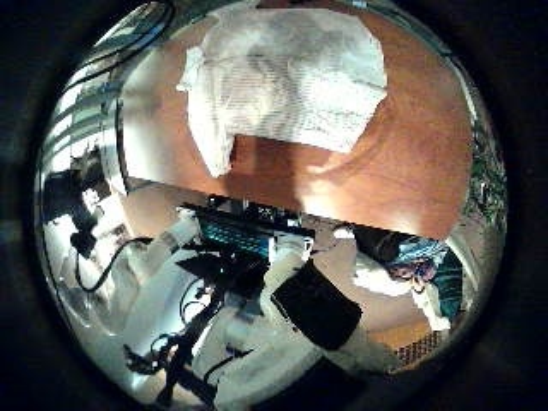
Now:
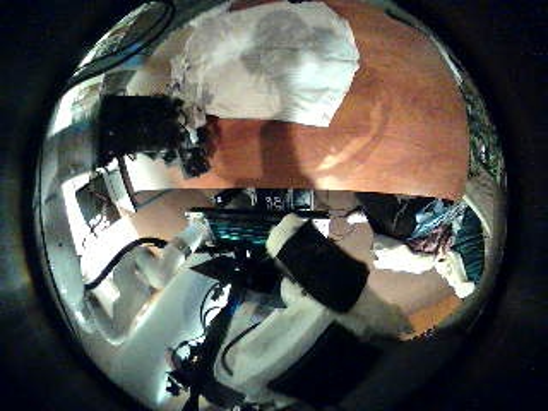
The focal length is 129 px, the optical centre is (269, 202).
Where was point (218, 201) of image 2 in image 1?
[211, 201]
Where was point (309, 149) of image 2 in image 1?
[307, 176]
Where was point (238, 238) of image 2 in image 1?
[226, 241]
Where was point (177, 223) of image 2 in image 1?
[165, 208]
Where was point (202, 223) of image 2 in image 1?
[192, 221]
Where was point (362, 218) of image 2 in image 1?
[348, 234]
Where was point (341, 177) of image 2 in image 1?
[332, 206]
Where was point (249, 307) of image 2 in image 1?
[230, 310]
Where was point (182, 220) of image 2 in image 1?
[171, 208]
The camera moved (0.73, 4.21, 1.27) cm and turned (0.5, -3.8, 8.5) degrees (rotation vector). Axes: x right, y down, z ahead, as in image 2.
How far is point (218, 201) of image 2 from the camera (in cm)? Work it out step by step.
In image 1: (211, 201)
Lens distortion: small
With the camera's turn undone = (211, 201) rotated by (-0.5, 3.8, -8.5) degrees = (222, 210)
Disparity in y = 210 - 201 = 9 px, too small to triangulate
Estimated depth ≈ 50.6 cm
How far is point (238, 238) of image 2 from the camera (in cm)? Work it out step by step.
In image 1: (226, 241)
Lens distortion: small
With the camera's turn undone = (226, 241) rotated by (-0.5, 3.8, -8.5) degrees = (241, 247)
Disparity in y = 247 - 238 = 9 px, too small to triangulate
Estimated depth ≈ 51.5 cm
